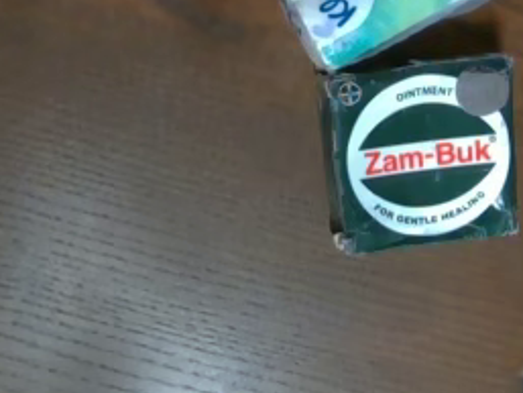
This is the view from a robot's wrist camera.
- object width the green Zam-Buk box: 0.06 m
